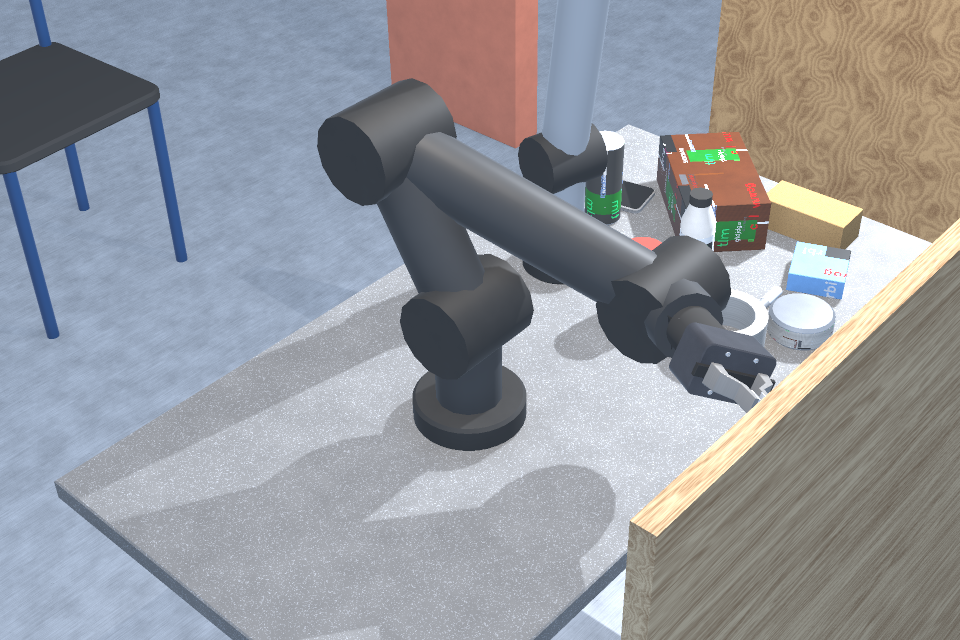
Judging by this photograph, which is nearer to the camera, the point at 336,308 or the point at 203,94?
the point at 336,308

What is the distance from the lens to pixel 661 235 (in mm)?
1910

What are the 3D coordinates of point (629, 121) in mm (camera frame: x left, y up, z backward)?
(-423, 561, -3713)

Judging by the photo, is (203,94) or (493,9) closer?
(493,9)

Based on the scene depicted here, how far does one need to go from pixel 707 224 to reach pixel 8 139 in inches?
65.34

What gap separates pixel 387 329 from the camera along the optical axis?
1743 mm

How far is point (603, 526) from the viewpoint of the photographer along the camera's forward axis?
1454 mm

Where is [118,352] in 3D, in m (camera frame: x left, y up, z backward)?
(0.803, -0.072, -2.918)

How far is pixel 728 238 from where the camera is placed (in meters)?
1.860

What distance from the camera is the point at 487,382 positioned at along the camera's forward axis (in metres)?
1.532

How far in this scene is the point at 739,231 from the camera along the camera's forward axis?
72.99 inches

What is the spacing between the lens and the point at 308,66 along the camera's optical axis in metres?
4.020

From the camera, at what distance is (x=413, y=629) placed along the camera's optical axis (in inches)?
52.91

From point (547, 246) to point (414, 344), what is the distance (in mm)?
199

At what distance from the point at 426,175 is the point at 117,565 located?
131.4 cm

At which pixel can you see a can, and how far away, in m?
[800,321], 1.685 m

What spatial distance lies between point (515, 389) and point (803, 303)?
0.414m

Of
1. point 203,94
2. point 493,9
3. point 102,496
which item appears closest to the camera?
point 102,496
